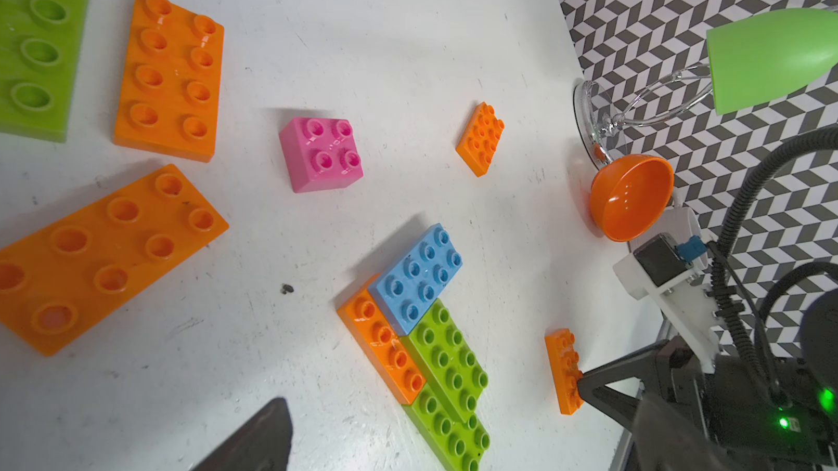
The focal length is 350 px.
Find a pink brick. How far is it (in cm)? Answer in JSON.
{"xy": [318, 141], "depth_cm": 17.9}
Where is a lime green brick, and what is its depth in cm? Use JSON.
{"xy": [456, 440], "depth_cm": 20.6}
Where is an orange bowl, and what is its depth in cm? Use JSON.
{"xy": [633, 184], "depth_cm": 45.3}
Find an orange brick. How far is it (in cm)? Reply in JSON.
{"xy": [50, 284], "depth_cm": 11.0}
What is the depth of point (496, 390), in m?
0.258
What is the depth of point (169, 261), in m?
0.132
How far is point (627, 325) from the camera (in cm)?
45.7
